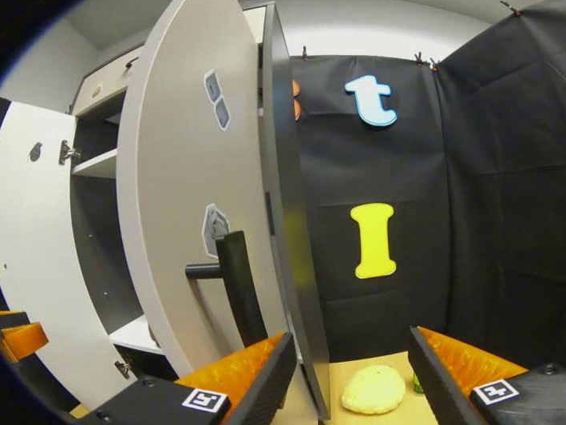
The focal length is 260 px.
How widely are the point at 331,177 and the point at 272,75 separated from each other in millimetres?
657

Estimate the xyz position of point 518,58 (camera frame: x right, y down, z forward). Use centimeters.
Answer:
(69.3, -59.4, 39.5)

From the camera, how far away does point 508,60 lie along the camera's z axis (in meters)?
0.440

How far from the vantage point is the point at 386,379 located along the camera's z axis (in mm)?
543

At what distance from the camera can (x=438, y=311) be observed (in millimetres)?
939

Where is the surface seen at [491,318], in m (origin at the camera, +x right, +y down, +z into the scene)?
(0.780, 0.476, 0.661)

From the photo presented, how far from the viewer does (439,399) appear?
0.199ft

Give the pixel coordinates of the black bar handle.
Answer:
(239, 287)

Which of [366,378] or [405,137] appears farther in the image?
[405,137]

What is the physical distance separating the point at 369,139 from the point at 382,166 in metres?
0.141

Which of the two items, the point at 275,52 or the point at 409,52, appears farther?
the point at 409,52

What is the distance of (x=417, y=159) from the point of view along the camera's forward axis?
94.9cm

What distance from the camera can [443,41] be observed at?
3.089ft

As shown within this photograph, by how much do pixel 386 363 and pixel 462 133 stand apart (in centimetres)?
108.1

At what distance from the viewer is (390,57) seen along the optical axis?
97.8 centimetres

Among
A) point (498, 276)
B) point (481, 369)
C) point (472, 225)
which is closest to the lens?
point (481, 369)

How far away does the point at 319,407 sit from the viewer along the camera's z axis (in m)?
0.394

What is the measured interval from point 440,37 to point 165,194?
1696 millimetres
